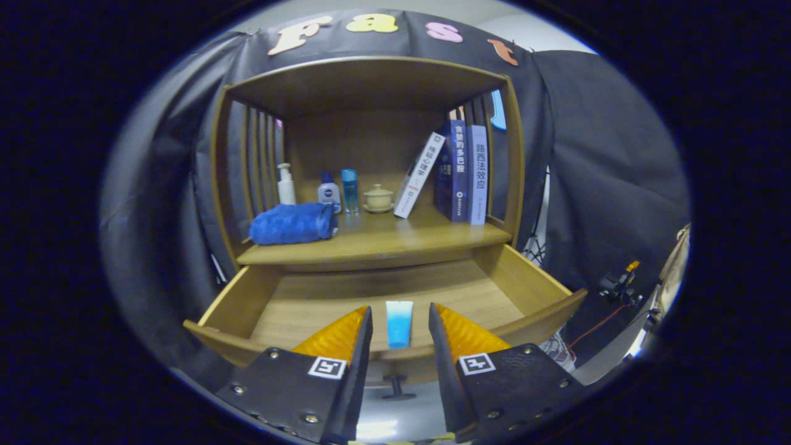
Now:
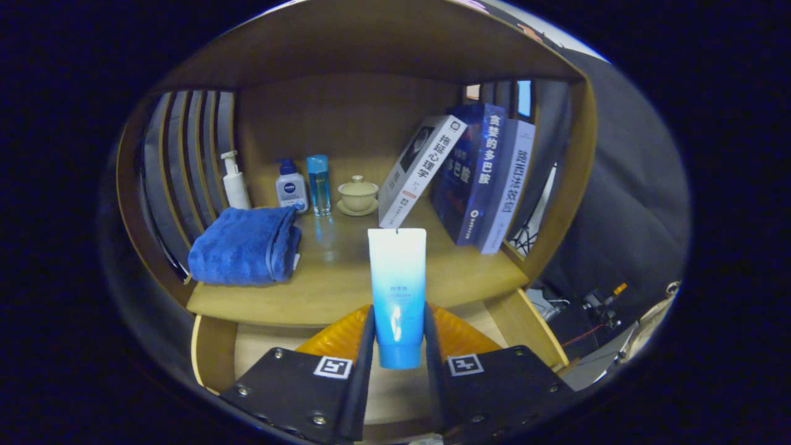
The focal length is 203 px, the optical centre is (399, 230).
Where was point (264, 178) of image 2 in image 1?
[306, 190]
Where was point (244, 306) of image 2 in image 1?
[291, 252]
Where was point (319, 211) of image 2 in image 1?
[350, 211]
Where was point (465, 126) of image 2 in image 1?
[443, 138]
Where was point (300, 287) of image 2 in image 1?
[336, 241]
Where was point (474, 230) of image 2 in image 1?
[462, 208]
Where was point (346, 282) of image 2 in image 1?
[370, 238]
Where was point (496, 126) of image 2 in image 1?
[461, 133]
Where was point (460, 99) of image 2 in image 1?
[446, 122]
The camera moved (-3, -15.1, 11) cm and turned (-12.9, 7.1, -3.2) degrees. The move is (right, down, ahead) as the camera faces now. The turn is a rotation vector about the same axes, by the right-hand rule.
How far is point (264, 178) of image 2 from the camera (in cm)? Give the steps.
Match in image 1: (306, 190)
Lens distortion: too large to triangulate
Depth ≈ 39.8 cm
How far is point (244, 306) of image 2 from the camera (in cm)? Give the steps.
Match in image 1: (291, 252)
Lens distortion: too large to triangulate
Depth ≈ 18.8 cm
